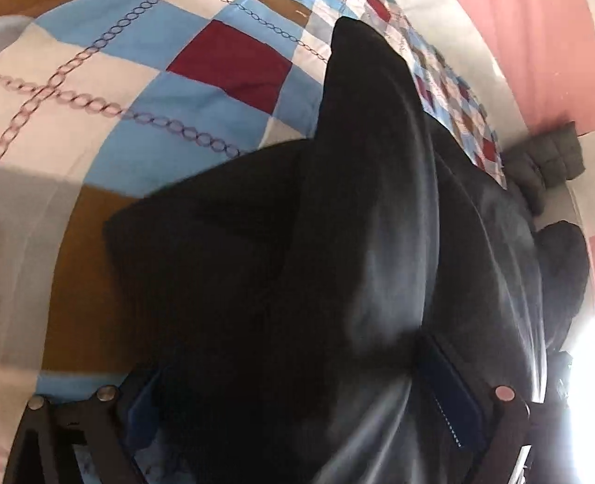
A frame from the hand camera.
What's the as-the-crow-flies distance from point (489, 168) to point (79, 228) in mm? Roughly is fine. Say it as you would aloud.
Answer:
nine hundred sixty-five millimetres
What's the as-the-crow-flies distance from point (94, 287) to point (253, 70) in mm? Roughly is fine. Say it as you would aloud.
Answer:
one hundred fifty-six millimetres
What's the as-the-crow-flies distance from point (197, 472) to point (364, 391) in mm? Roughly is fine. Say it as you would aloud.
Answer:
sixty-six millimetres
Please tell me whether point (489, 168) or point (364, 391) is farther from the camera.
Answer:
point (489, 168)
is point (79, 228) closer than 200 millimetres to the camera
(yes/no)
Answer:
yes
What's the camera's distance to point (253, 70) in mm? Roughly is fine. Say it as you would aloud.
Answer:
one hundred sixty-one millimetres
